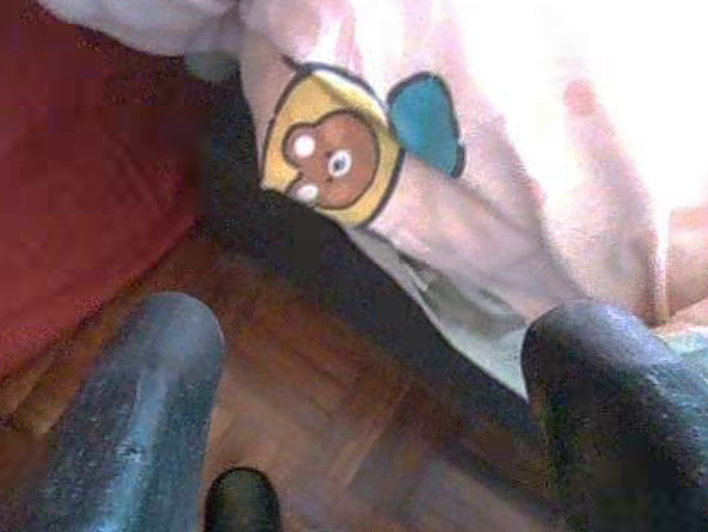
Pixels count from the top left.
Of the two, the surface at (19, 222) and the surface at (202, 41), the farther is the surface at (19, 222).
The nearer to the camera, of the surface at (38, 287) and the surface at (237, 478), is the surface at (38, 287).
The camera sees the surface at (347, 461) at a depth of 655 millimetres.
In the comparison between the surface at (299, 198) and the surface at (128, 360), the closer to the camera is the surface at (128, 360).
